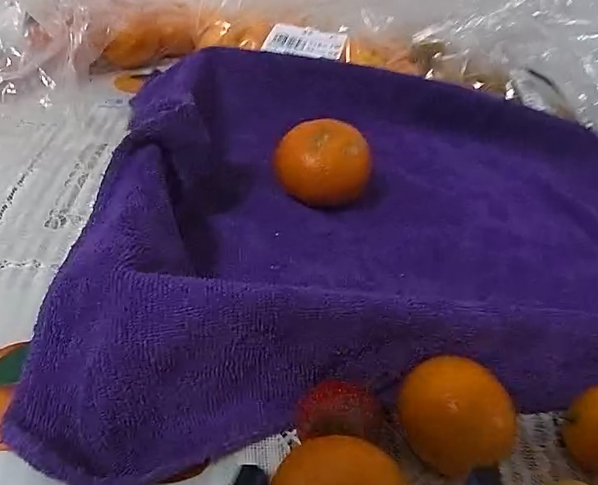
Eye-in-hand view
Looking through the camera, the surface at (531, 179) is about 29.0 centimeters away.
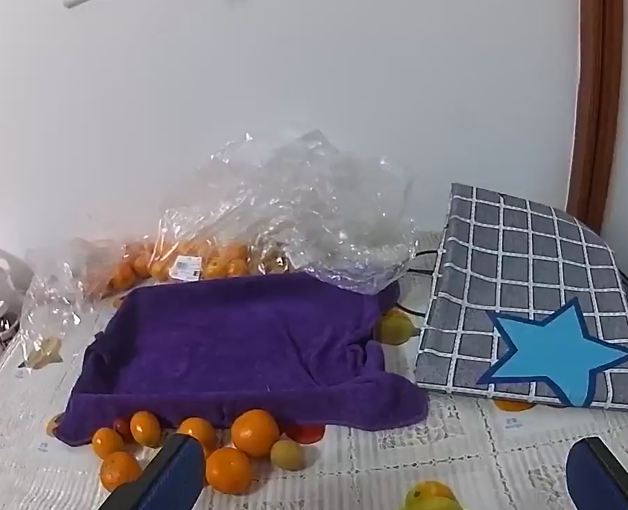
Looking through the camera, the surface at (50, 209) is about 71.8 centimeters away.
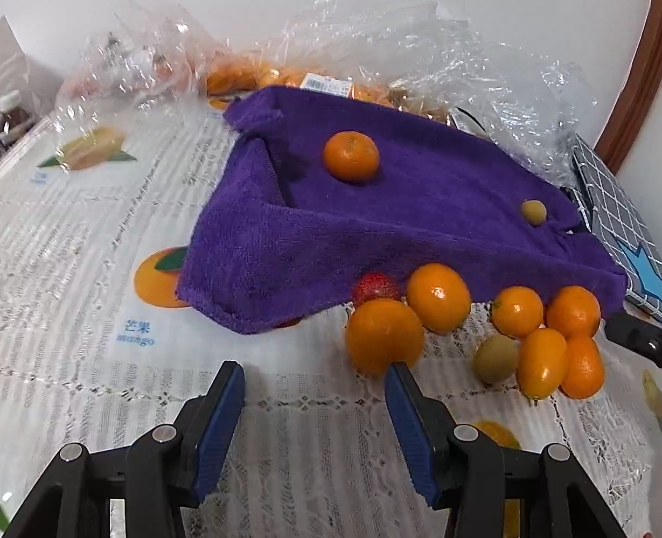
Looking through the camera, the surface at (297, 77) is about 34.7 centimeters away.
